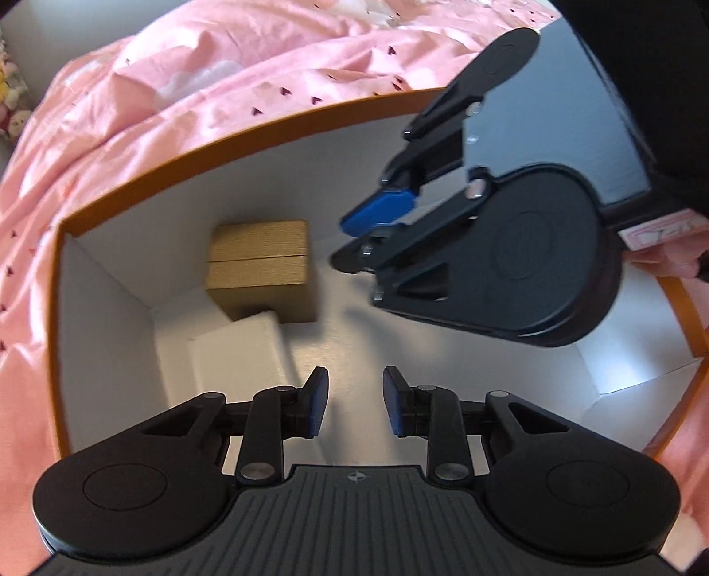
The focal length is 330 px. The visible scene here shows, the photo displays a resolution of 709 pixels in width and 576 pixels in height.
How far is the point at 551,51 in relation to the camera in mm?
65

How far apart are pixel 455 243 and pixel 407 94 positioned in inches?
4.87

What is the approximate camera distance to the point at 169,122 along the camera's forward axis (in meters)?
0.277

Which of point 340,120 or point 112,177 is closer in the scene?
point 340,120

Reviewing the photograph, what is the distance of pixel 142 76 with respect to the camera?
316mm

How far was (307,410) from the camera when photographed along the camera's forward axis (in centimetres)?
9.9

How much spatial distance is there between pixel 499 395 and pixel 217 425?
84 mm

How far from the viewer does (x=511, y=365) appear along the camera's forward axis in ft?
0.689

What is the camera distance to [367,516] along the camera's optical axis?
0.049 m

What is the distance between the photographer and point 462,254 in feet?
0.283

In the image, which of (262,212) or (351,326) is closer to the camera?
(262,212)

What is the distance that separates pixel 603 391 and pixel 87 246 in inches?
14.32

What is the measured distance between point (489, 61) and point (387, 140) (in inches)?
3.67

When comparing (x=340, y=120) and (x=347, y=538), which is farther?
(x=340, y=120)

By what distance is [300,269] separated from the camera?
0.569 ft

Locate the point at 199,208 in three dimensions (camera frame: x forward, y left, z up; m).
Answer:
(0.170, 0.090, 0.050)

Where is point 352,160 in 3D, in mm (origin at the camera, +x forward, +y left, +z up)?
(192, 2, 83)

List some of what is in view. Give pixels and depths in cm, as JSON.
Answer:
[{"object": "flat white insert", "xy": [235, 351], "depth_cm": 18.4}, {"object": "small brown cardboard box", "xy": [262, 262], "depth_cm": 17.5}, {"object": "large orange-rimmed box", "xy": [221, 146], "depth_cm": 14.5}]
